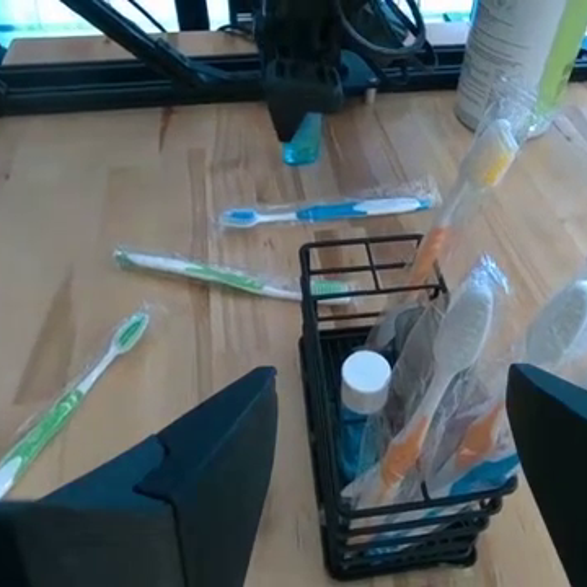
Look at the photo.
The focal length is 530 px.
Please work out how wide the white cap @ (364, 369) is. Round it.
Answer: 2 centimeters
